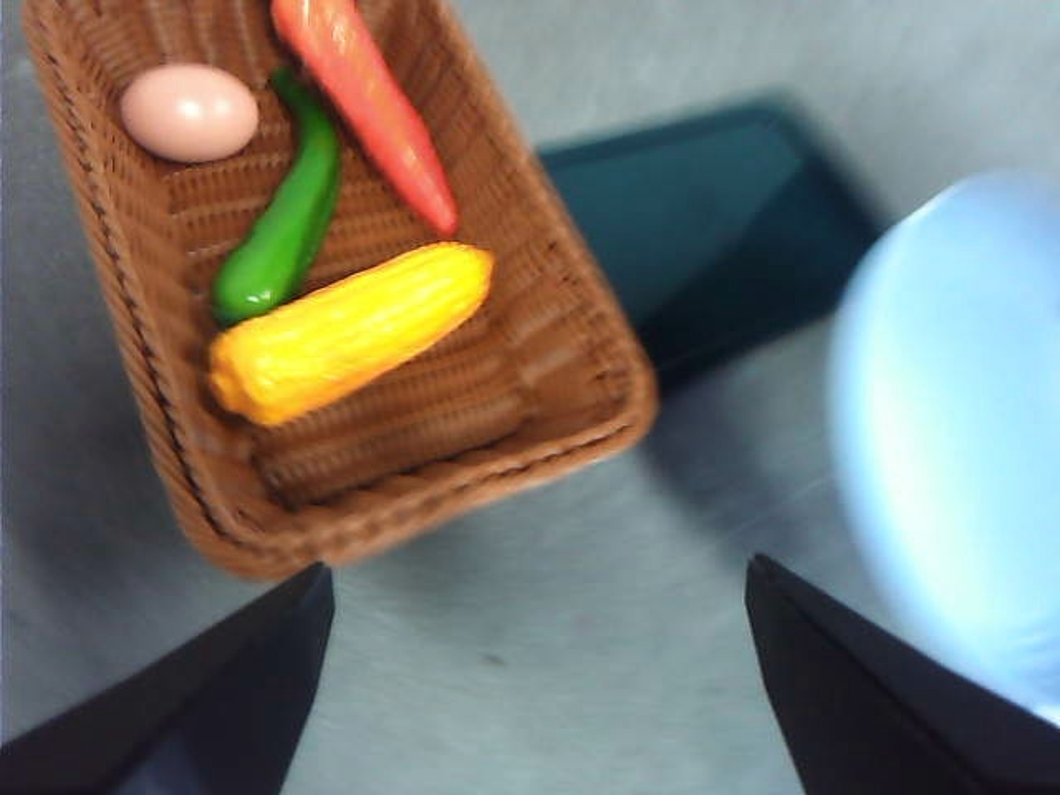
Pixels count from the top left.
Is the corn's width under 0.93 inches? Answer in JSON.
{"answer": false}

Estimate the actual length of the corn. [inches] Answer in JSON.
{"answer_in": 5.3}

What is the Euclidean distance between the corn @ [348, 332] and the basket @ [563, 315] in inches? Answer in JSON.
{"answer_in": 4.0}

Tell me how far into the scene the corn sits, measured from the camera. [inches] Answer in JSON.
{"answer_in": 12.2}

